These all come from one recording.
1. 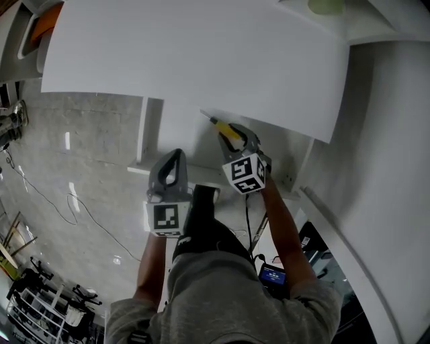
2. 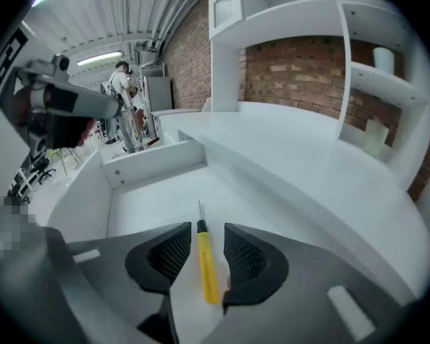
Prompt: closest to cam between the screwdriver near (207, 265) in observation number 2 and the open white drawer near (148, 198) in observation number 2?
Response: The screwdriver

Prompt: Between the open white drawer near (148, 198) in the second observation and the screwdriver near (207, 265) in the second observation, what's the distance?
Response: 191 mm

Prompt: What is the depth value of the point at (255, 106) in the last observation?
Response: 671 mm

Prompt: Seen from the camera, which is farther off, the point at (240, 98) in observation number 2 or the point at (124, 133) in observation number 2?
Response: The point at (124, 133) in observation number 2

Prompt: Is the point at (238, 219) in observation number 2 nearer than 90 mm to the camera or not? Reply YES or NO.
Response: NO

